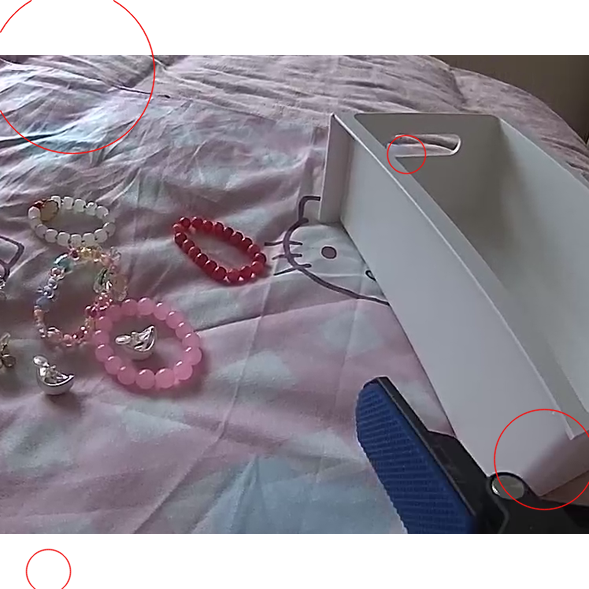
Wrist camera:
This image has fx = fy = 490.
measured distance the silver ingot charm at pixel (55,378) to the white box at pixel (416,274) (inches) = 9.2
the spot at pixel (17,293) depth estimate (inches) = 11.7
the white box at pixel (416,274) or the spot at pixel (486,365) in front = spot at pixel (486,365)
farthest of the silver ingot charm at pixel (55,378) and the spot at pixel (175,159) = spot at pixel (175,159)
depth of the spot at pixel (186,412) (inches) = 10.6
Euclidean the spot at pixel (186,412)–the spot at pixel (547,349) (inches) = 7.7
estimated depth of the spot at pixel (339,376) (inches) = 11.8
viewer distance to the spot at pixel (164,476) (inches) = 9.2
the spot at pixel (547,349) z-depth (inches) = 7.8
